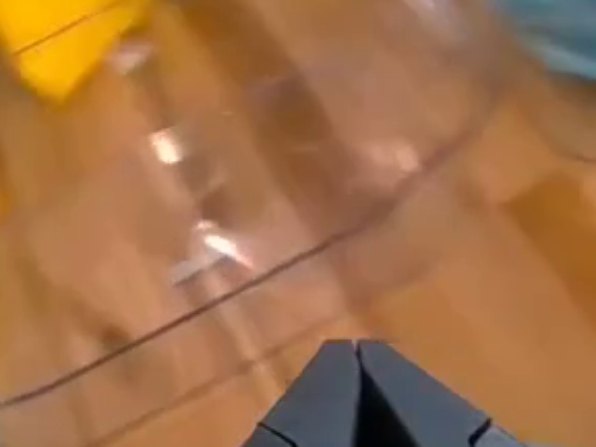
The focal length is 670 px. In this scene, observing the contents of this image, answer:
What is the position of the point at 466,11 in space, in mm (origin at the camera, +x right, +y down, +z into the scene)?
(96, -120, 386)

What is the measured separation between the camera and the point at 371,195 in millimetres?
342

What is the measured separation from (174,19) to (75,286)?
185mm

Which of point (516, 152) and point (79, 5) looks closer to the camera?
point (516, 152)

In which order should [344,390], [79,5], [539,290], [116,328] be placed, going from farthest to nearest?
[79,5] → [116,328] → [539,290] → [344,390]

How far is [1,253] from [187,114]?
130mm

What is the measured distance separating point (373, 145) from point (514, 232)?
0.086m

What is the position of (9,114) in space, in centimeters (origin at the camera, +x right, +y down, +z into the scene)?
(-18.0, -6.8, 42.1)

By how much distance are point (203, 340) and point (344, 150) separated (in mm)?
124

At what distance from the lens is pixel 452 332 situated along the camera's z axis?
30.0 centimetres

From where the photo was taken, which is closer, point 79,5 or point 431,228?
point 431,228

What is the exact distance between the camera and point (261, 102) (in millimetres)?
386

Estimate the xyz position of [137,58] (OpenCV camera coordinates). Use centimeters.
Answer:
(-9.9, -10.2, 42.2)

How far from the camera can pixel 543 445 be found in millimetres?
270

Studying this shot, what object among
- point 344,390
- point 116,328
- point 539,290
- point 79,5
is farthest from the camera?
point 79,5

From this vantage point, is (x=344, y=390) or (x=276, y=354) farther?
(x=276, y=354)

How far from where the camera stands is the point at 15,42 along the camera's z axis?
406mm

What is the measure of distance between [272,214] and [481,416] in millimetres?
276

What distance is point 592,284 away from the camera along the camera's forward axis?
297 millimetres

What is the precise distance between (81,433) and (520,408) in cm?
20.0

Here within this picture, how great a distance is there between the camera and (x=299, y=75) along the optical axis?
38.9 centimetres

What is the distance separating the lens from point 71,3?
414 millimetres

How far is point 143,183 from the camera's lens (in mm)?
375
